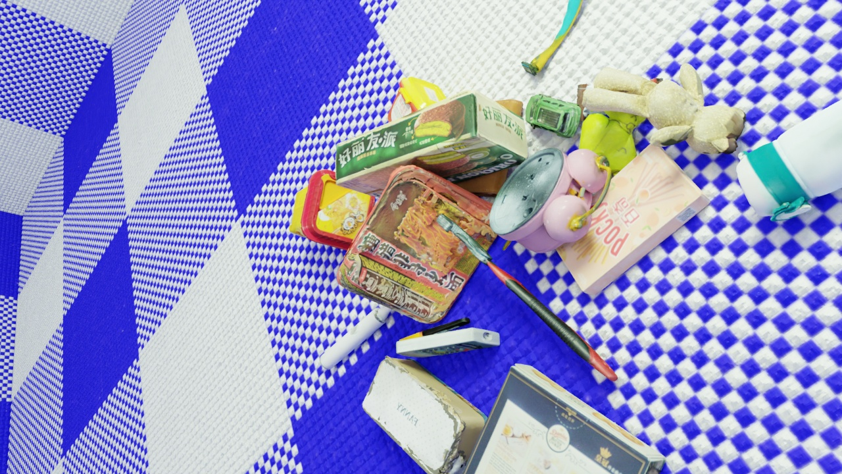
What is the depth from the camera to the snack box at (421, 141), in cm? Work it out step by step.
Edges: (334, 170), (524, 121)
Real size across the line of sight ≈ 25.6 cm
Size in the image = √((524 − 334)² + (170 − 121)²) = 196 px
Focal length ≈ 600 px
Distance from the camera = focal length × real size / size in the image = 600 × 25.6 / 196 = 78.4 cm
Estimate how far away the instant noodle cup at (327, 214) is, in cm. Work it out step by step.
Edges: (332, 170), (294, 233)
Real size across the line of sight ≈ 12.0 cm
Size in the image = √((332 − 294)² + (233 − 170)²) = 74 px
Distance from the camera = focal length × real size / size in the image = 600 × 12.0 / 74 = 97.3 cm
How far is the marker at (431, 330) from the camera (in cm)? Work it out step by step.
Edges: (401, 340), (469, 318)
Real size across the line of sight ≈ 9.6 cm
Size in the image = √((469 − 401)² + (340 − 318)²) = 71 px
Distance from the camera = focal length × real size / size in the image = 600 × 9.6 / 71 = 81.1 cm
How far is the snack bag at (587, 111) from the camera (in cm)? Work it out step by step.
Edges: (580, 107), (662, 78)
Real size across the line of sight ≈ 10.0 cm
Size in the image = √((662 − 580)² + (107 − 78)²) = 87 px
Distance from the camera = focal length × real size / size in the image = 600 × 10.0 / 87 = 69.0 cm
